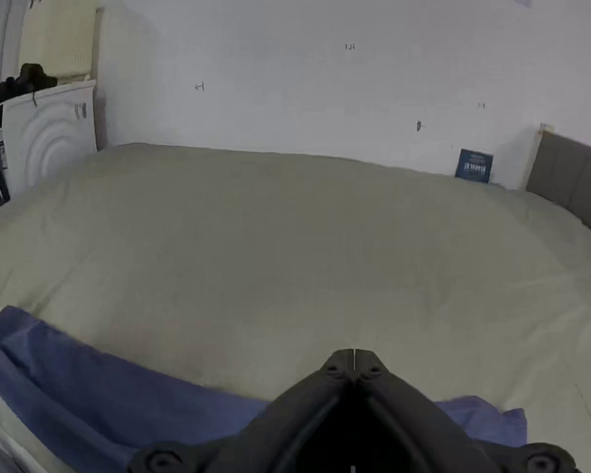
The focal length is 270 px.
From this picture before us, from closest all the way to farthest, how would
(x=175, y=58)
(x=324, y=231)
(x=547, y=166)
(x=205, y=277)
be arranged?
(x=205, y=277) < (x=324, y=231) < (x=547, y=166) < (x=175, y=58)

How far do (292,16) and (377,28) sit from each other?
1.163ft

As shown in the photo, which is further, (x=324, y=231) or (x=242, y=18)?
(x=242, y=18)

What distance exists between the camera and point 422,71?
0.91m

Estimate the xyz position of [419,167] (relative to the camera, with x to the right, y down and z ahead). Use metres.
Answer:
(0.542, -0.312, 1.112)

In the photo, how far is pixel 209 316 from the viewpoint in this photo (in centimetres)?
34.3

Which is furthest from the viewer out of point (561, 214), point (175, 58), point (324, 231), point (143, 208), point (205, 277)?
point (175, 58)

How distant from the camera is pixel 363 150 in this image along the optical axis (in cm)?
112.5

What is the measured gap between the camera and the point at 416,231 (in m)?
0.55

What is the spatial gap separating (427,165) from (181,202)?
100.6cm

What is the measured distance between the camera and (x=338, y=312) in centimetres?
35.6

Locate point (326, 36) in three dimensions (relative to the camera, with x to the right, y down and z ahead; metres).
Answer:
(0.083, -0.806, 0.917)

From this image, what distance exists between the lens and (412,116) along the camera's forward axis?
3.329ft

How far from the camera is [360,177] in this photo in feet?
2.88

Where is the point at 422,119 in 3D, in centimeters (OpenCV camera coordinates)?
(52.2, -50.5, 100.8)

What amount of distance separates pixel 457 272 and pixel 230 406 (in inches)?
16.34

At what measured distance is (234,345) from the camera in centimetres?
30.8

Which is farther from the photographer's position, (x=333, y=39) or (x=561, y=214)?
(x=333, y=39)

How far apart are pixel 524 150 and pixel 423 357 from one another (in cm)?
127.3

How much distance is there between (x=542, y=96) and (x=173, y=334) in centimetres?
157.1

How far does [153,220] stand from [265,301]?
0.34 m

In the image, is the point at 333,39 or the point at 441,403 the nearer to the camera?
the point at 441,403

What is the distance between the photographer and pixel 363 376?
8.3 cm
